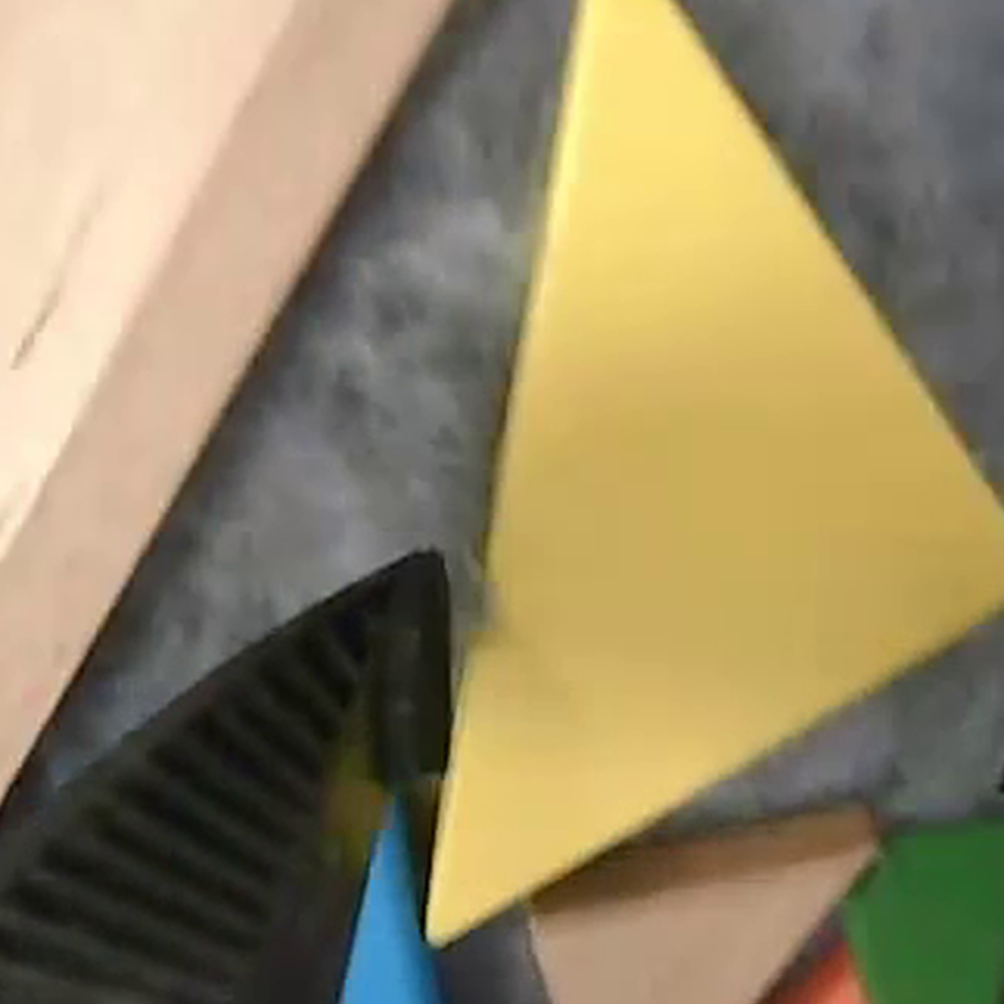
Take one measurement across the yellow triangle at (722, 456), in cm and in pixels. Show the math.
Actual size ≈ 4.2 cm
Edge pixels: (505, 420), (1002, 504)
Size in the image = √((1002 - 505)² + (504 - 420)²) = 504 px
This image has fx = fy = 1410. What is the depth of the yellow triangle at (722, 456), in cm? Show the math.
Distance from the camera = focal length · actual size / size in the image = 1410 · 4.2 / 504 = 11.8 cm
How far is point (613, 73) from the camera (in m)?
0.10
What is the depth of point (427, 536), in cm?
13.0
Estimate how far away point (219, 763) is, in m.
0.10
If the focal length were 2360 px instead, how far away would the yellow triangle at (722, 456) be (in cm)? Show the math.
Distance from the camera = focal length · actual size / size in the image = 2360 · 4.2 / 504 = 19.7 cm
